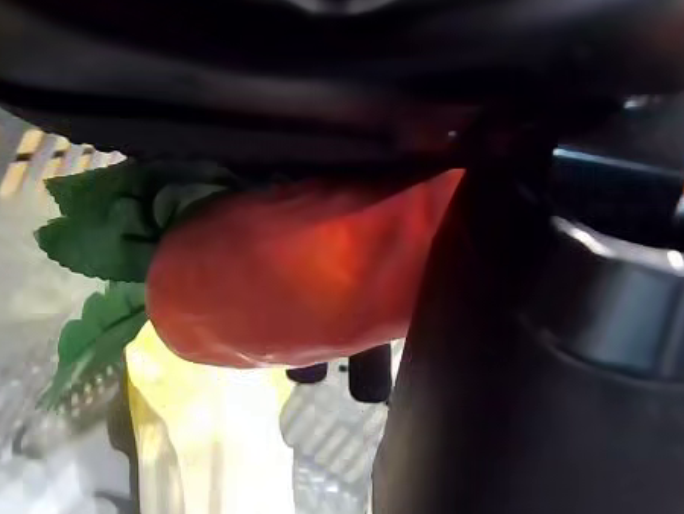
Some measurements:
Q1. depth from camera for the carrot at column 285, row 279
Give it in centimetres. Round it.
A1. It's about 8 cm away.

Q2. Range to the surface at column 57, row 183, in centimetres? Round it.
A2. Looks like 10 cm.

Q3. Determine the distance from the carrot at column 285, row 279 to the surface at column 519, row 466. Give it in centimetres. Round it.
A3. Estimated: 5 cm.

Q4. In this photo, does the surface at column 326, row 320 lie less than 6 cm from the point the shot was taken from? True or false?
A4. false

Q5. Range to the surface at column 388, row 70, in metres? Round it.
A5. 0.05 m.

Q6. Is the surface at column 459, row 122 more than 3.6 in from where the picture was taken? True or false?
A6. false

